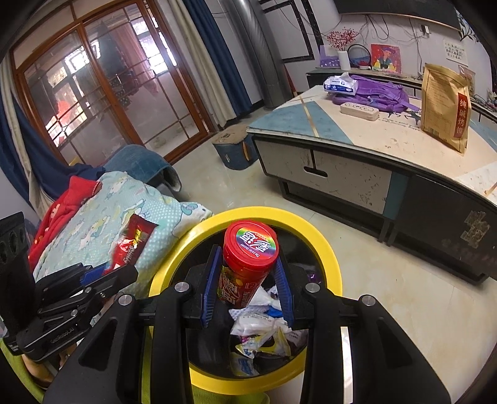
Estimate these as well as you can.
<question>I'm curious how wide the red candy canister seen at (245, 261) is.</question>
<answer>0.029 metres</answer>
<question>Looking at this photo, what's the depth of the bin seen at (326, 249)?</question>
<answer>0.210 metres</answer>
